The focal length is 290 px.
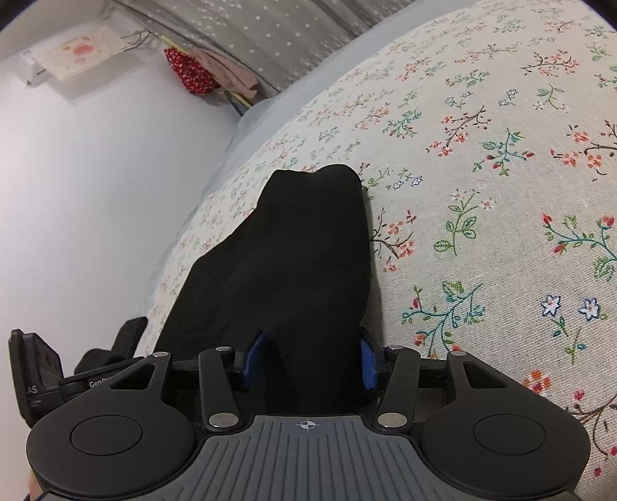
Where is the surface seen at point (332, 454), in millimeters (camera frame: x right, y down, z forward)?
(4, 36, 45)

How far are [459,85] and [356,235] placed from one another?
18.3cm

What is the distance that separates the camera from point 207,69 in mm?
1777

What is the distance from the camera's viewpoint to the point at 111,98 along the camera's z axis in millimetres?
1343

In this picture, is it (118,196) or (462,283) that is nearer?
(462,283)

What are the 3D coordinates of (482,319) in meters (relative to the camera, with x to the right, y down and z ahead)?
(0.074, 0.024, 0.107)

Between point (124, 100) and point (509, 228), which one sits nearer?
point (509, 228)

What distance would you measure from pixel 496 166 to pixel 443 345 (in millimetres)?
110

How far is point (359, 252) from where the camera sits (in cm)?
17.0

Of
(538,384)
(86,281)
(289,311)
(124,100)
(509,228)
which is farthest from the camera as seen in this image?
(124,100)

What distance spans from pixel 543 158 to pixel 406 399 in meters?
0.15

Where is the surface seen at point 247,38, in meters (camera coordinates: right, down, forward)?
(-0.499, -1.738, 1.647)

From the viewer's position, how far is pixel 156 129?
1.59m

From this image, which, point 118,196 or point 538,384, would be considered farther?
point 118,196

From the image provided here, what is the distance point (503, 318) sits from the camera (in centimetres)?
9.9

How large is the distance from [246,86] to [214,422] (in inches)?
95.75

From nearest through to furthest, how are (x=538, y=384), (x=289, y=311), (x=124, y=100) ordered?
1. (x=538, y=384)
2. (x=289, y=311)
3. (x=124, y=100)

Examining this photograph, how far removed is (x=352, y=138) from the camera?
301 millimetres

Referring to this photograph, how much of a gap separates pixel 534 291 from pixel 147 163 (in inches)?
75.80

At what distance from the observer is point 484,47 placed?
7.53 inches

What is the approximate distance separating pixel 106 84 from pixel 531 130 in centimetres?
231.0

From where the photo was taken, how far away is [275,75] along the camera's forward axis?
1.90m

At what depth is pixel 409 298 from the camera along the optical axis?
0.14 m
